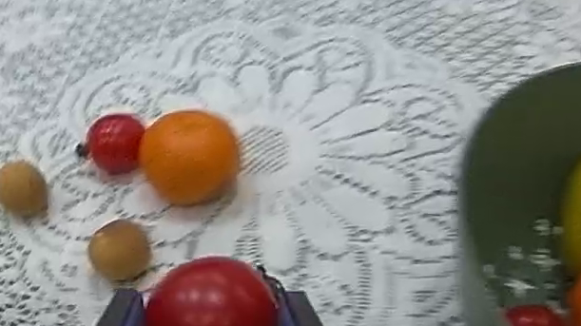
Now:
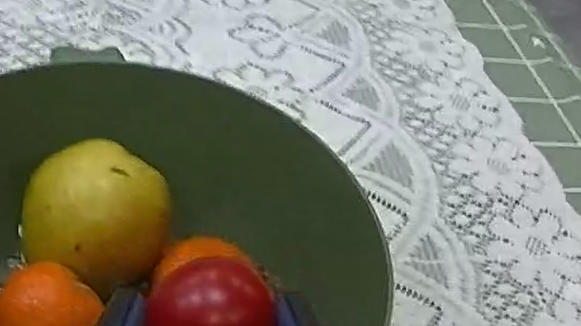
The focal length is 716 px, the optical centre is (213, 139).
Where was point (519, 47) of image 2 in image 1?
out of view
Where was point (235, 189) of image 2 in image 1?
out of view
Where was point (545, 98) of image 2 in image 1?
out of view
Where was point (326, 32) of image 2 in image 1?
out of view
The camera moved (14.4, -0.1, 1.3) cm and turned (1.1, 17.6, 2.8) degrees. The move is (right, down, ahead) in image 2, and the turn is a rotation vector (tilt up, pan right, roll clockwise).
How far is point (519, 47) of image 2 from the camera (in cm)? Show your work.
Match in image 1: out of view, so can't triangulate
Estimated depth ≈ 53.8 cm
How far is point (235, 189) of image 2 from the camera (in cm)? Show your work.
Match in image 1: out of view, so can't triangulate
Estimated depth ≈ 31.0 cm
